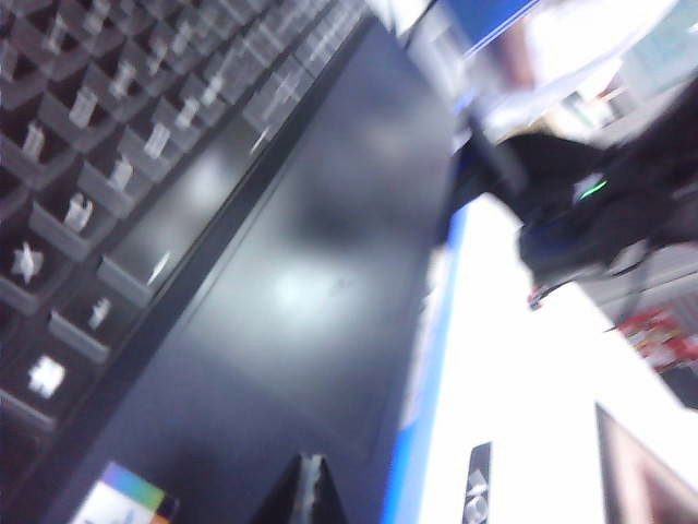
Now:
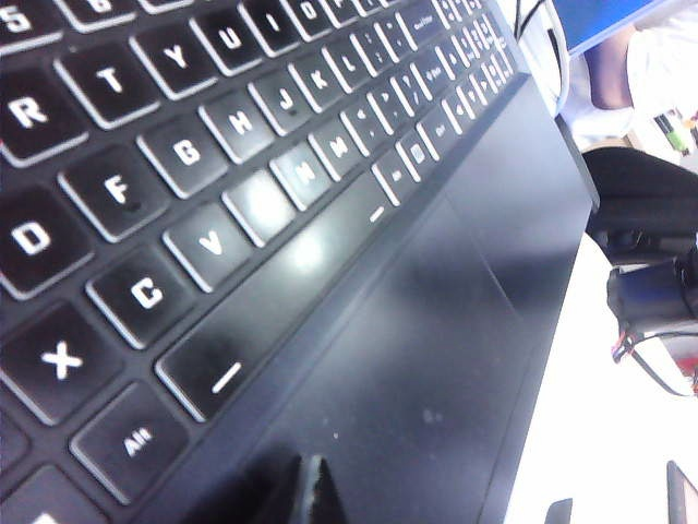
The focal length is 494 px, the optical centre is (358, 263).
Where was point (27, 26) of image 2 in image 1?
out of view
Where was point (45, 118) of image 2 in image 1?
out of view
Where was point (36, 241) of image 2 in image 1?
out of view
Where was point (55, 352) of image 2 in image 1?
out of view
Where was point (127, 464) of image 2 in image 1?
out of view
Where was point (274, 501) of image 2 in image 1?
on the gripper
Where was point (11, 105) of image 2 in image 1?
out of view
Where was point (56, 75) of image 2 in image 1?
out of view
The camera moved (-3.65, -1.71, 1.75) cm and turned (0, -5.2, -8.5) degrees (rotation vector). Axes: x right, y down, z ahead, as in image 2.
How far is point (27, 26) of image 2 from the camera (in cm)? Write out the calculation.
Same point in image 1: out of view, so can't triangulate
Estimated depth ~ 9.0 cm
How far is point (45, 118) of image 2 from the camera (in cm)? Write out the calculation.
Same point in image 1: out of view, so can't triangulate
Estimated depth ~ 8.9 cm
